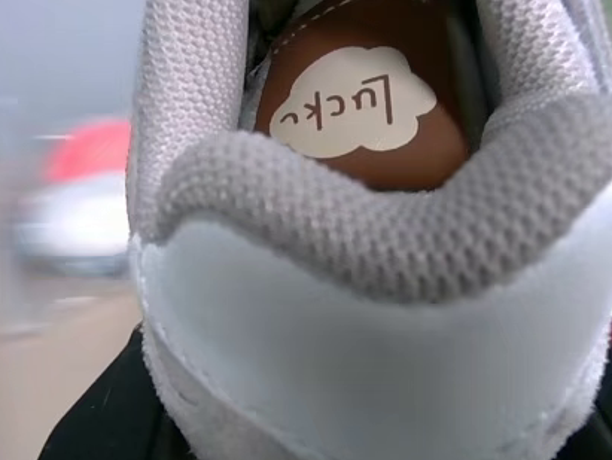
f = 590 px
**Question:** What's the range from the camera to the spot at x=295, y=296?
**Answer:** I'd say 2.1 inches.

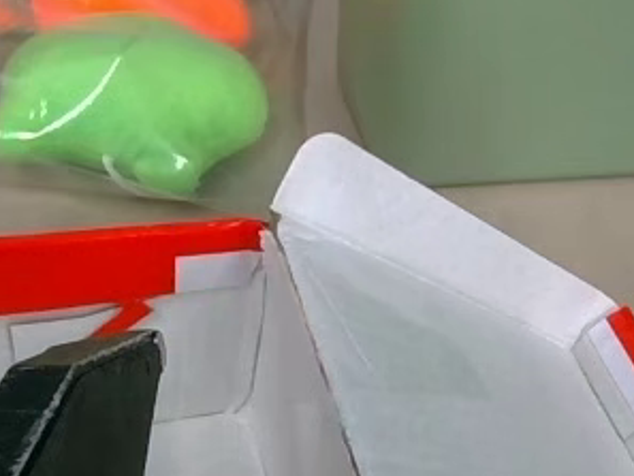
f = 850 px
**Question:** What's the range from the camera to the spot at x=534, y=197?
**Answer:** I'd say 14.8 inches.

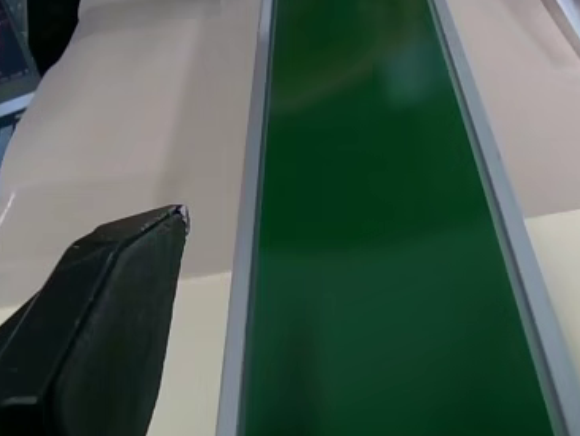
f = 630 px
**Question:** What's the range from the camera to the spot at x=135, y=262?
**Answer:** I'd say 3.3 inches.

